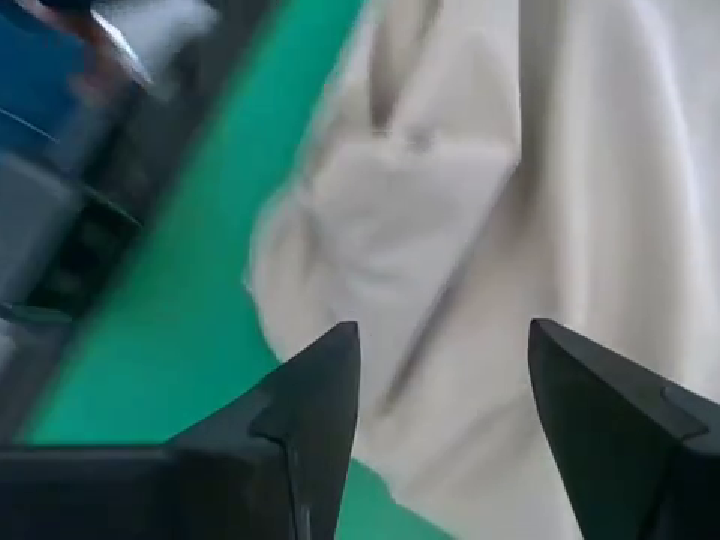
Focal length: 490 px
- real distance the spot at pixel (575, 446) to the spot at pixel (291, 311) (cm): 13.1
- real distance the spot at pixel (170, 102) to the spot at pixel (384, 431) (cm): 16.1
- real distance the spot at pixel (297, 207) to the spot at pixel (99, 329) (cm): 9.1
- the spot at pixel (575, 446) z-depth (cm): 8.1
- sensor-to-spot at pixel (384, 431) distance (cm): 19.2
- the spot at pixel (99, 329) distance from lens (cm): 19.7
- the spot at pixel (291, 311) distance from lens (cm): 19.5
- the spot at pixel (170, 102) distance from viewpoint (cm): 20.8
